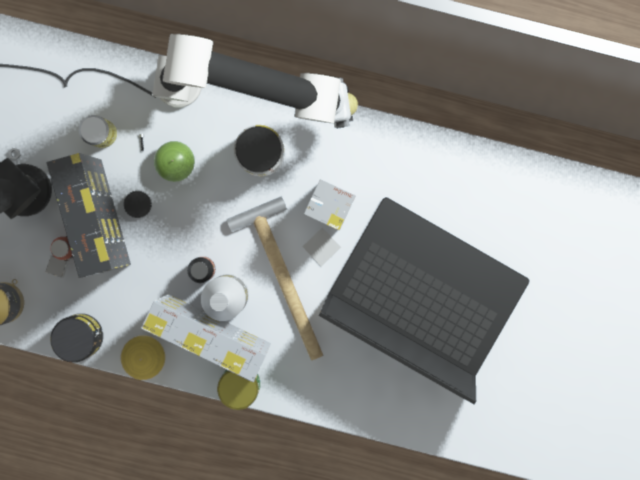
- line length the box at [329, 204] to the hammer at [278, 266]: 23 cm
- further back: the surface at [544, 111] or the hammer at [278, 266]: the surface at [544, 111]
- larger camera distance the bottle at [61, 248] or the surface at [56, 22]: the surface at [56, 22]
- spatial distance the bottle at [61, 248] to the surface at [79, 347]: 18 cm
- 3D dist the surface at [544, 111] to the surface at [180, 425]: 113 cm
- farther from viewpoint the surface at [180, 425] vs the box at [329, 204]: the surface at [180, 425]
